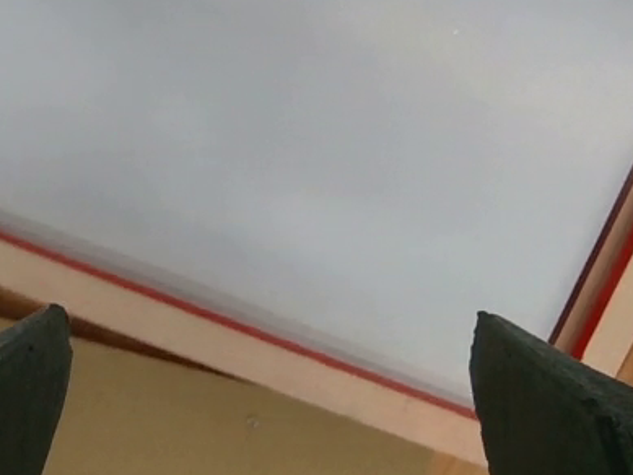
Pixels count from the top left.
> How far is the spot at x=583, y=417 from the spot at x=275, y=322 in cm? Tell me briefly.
I get 17.5 cm.
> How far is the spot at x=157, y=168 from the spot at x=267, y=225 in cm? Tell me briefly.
I get 4.5 cm.
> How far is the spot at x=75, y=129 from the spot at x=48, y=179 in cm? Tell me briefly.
I get 2.1 cm.
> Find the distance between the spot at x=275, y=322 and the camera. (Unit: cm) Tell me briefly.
Roughly 26.4 cm.
